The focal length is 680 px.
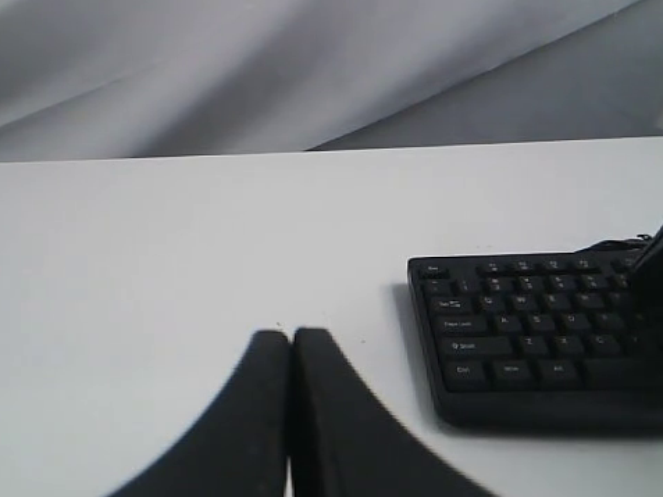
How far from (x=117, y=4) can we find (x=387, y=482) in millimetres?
753

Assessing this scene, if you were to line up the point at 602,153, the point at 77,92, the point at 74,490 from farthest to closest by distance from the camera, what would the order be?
1. the point at 77,92
2. the point at 602,153
3. the point at 74,490

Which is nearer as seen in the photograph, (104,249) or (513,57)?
(104,249)

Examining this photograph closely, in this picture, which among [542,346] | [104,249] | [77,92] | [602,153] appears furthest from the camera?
[77,92]

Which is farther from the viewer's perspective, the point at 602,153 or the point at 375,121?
the point at 375,121

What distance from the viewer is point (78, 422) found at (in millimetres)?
355

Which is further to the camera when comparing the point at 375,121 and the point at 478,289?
the point at 375,121

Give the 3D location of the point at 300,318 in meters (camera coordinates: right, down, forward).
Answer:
(-0.020, 0.045, 0.440)

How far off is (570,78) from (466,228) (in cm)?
47.9

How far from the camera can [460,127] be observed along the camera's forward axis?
3.071 feet

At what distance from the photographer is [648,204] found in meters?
0.580

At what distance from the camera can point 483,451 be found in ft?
1.172

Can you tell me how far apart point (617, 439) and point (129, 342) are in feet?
0.898

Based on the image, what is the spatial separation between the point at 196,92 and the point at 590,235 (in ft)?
1.575

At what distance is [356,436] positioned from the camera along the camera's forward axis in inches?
3.23

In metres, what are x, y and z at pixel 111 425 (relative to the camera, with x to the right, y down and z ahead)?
(-0.115, 0.092, 0.355)

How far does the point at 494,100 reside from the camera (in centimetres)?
92.4

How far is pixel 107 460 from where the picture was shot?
0.337 meters

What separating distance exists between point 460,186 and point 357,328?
206 mm

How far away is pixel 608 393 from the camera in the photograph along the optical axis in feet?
1.205

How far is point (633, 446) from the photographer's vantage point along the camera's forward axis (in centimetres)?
36.8

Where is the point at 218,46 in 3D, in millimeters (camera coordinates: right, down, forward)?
(-131, -235, 783)

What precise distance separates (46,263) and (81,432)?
164 mm
